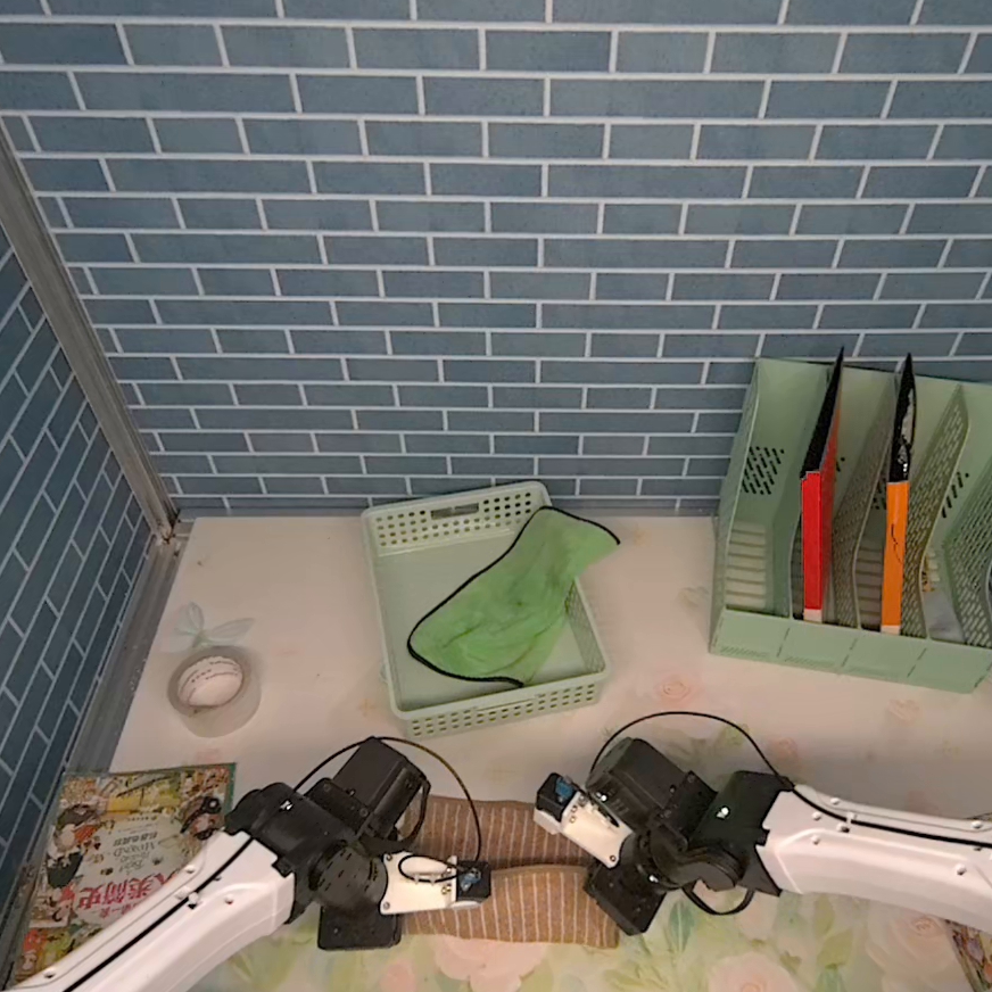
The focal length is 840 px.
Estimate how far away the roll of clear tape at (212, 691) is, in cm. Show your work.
Edge pixels: (166, 691), (259, 691)
Actual size ≈ 11.6 cm
Size in pixels = 259 - 166 = 93 px
Depth = focal length × actual size / size in pixels = 840 × 11.6 / 93 = 104.8 cm
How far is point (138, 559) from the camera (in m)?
1.229
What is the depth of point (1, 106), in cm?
83.8
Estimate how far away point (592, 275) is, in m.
0.974
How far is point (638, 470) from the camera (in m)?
1.216
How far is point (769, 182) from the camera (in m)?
0.892
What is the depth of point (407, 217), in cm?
92.0
